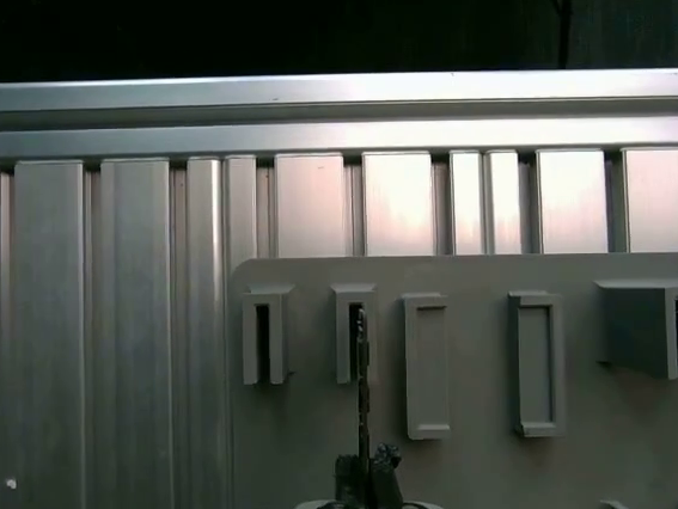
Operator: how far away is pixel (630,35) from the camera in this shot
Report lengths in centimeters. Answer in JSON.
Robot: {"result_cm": 105.4}
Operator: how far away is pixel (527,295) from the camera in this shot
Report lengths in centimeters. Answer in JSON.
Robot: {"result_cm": 19.8}
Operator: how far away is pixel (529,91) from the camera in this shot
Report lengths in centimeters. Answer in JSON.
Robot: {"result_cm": 22.0}
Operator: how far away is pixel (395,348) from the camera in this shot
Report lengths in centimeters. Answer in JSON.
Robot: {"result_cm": 20.4}
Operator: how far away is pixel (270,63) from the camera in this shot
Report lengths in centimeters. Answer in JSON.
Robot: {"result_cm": 101.9}
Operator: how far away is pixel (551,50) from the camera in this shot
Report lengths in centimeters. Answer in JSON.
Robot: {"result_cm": 104.0}
